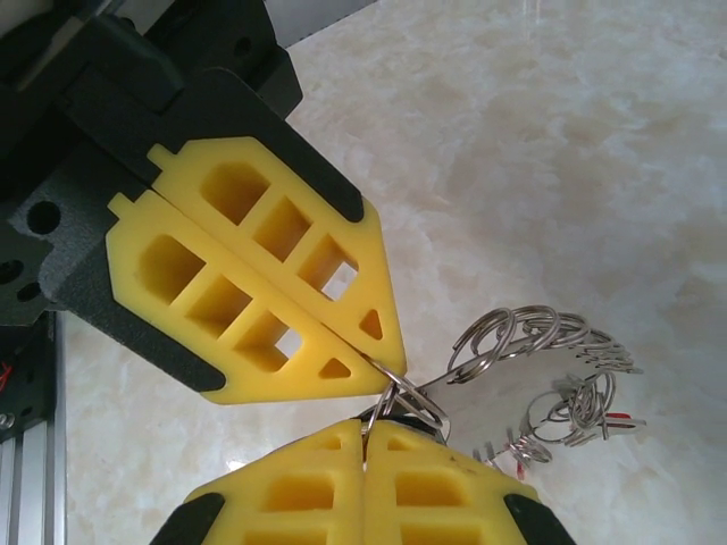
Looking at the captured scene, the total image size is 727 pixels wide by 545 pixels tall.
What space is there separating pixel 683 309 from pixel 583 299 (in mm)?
59

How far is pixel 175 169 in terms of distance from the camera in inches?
3.23

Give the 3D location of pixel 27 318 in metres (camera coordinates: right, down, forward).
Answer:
(-0.083, 0.010, 0.110)

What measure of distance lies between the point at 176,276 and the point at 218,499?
4.5 cm

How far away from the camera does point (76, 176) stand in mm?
82

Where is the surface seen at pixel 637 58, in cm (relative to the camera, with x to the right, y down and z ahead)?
(25.2, -20.1, 40.6)

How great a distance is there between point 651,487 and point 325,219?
0.851 ft

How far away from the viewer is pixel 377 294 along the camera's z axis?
0.094 meters

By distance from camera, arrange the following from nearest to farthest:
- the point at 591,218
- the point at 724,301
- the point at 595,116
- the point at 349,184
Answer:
the point at 349,184
the point at 724,301
the point at 591,218
the point at 595,116

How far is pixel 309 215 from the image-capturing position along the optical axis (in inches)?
3.51

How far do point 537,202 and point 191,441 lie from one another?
1.062 feet

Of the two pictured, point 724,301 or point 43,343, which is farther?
point 43,343

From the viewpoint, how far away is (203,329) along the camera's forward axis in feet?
0.281

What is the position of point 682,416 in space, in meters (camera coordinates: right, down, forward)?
(0.185, 0.081, 0.256)

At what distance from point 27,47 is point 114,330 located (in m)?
0.060

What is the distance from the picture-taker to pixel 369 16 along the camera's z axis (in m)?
0.563

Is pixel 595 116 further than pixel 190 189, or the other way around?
pixel 595 116

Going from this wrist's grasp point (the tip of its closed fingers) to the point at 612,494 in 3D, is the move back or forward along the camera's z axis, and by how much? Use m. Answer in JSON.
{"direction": "forward", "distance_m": 0.153}

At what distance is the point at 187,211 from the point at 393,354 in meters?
0.050

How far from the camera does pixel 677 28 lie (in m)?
0.412

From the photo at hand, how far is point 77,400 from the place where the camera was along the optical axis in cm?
37.5

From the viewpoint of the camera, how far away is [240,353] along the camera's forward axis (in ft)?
0.289

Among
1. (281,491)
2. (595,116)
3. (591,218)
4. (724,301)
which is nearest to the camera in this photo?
(281,491)

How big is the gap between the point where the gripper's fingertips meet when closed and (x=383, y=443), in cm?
1.4

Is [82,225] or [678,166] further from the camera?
[678,166]

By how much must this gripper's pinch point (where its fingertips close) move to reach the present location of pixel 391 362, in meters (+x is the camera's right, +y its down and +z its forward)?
(0.005, -0.017, 0.002)

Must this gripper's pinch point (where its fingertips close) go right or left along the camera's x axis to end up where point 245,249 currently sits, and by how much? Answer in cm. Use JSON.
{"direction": "left", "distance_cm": 2.3}
